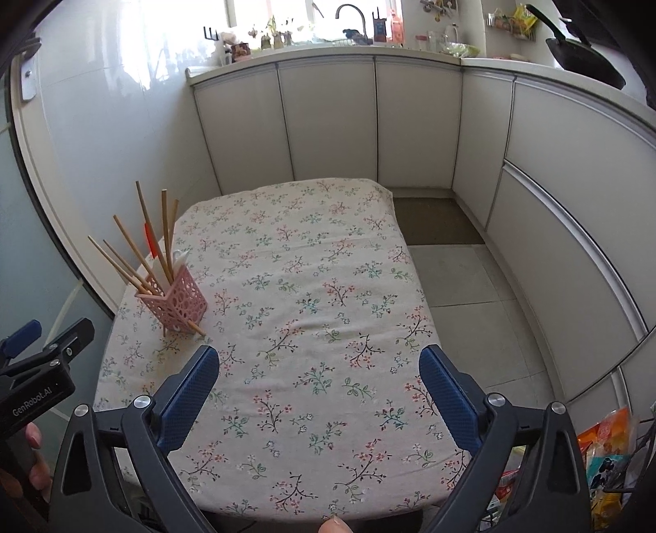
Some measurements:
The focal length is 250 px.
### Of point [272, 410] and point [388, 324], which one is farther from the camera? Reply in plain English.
Seen from the camera, of point [388, 324] and point [272, 410] the further one is point [388, 324].

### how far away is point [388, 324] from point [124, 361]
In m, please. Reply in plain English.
A straight line from point [124, 361] to point [388, 324] would be 0.471 meters long.

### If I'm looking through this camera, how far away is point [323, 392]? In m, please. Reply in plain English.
The camera sees point [323, 392] at a depth of 0.305 meters.

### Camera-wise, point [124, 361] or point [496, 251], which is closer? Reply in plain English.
The nearer to the camera, of point [124, 361] and point [496, 251], is point [124, 361].

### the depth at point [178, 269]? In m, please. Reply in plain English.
The camera depth at point [178, 269] is 0.325 meters.

